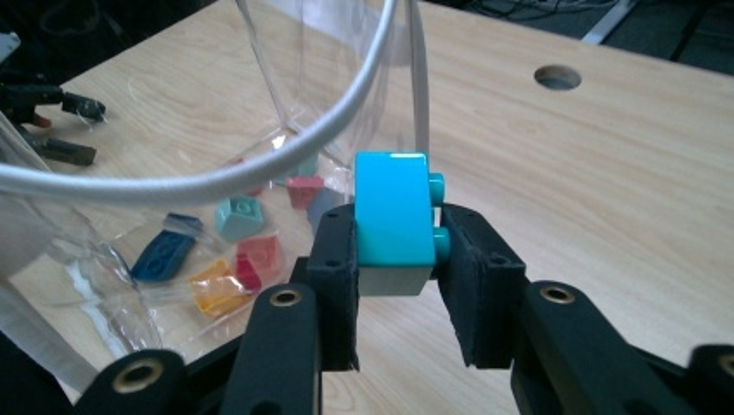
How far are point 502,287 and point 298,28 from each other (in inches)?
10.64

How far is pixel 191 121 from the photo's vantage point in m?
0.435

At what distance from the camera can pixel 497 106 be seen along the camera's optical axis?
0.398 m

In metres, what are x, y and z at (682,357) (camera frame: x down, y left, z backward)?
(0.095, -0.200, -0.236)

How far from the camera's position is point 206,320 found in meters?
0.283

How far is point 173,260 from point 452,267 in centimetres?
28.0

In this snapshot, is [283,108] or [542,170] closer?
[542,170]

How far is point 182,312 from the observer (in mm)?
290

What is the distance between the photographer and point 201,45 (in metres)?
0.543

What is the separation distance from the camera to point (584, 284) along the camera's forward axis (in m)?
0.271

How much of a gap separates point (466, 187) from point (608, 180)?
12.1cm

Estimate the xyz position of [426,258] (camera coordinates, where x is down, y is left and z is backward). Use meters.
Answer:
(0.012, -0.015, -0.091)

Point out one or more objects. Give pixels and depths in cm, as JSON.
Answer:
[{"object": "turquoise brick", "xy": [393, 218], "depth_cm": 9.7}]

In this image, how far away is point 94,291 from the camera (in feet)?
1.007

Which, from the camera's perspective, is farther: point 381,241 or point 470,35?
point 470,35

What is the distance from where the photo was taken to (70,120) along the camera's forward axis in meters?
0.463

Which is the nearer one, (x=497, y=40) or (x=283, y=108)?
(x=283, y=108)

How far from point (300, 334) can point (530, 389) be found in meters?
0.043
